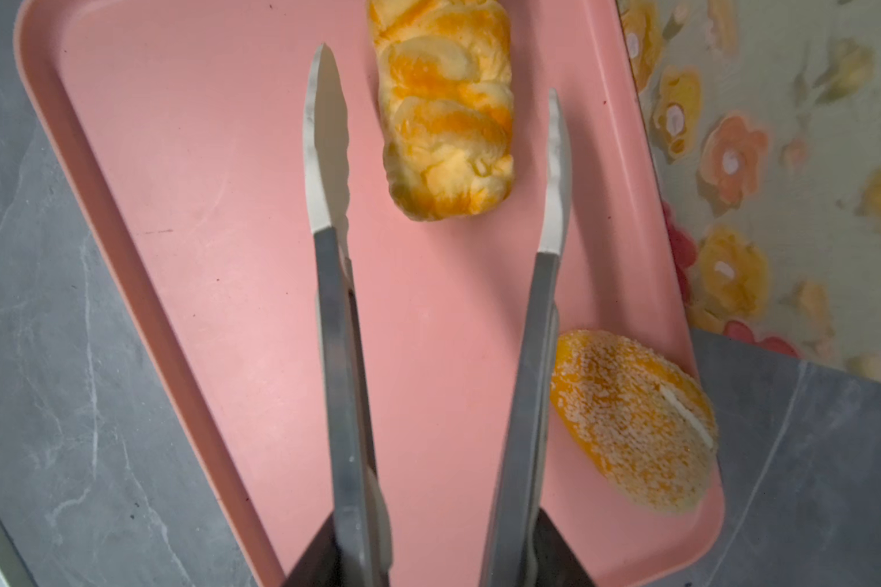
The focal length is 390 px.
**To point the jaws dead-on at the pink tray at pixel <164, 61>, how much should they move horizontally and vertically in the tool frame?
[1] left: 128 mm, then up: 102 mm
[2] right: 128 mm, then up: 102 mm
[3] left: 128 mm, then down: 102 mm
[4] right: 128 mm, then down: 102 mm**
[1] left: 128 mm, then up: 102 mm

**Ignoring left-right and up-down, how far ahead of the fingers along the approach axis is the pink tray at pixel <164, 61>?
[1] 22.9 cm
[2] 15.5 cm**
[2] 15.5 cm

